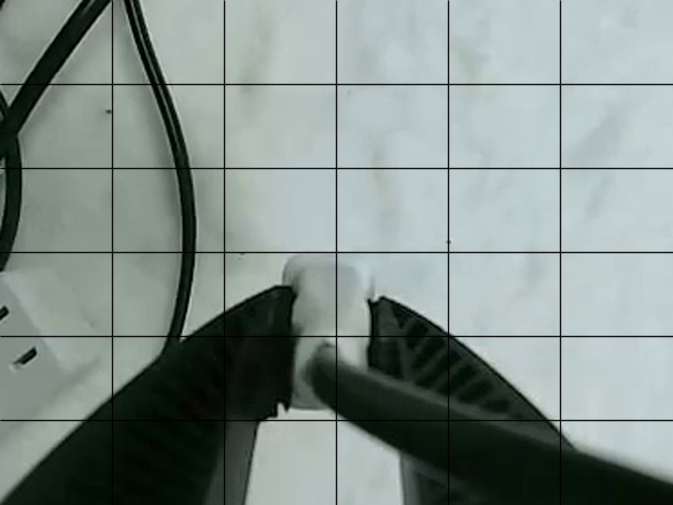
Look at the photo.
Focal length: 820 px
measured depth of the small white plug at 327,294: 13.4 cm
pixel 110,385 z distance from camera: 21.4 cm
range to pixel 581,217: 20.1 cm
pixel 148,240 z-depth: 21.3 cm
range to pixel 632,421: 19.9 cm
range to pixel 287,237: 20.9 cm
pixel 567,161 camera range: 20.2 cm
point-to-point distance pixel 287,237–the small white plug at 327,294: 7.7 cm
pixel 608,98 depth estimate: 20.0 cm
